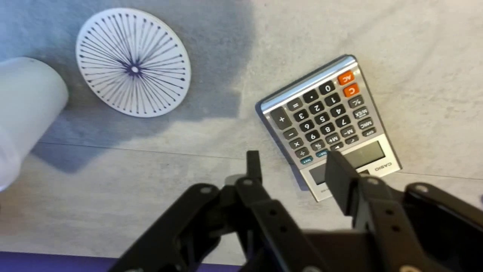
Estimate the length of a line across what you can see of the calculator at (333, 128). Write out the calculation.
True size ≈ 10.5 cm
Edges: (281, 150), (376, 110)
Apparent size = √((376 - 281)² + (150 - 110)²) = 103 px
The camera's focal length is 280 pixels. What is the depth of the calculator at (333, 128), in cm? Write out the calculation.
Distance = focal length × true size / apparent size = 280 × 10.5 / 103 = 28.5 cm
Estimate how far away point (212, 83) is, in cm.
27.8
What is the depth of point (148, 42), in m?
0.248
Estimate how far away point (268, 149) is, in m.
0.325
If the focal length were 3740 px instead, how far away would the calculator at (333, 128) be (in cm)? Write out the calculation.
Distance = focal length × true size / apparent size = 3740 × 10.5 / 103 = 381.3 cm
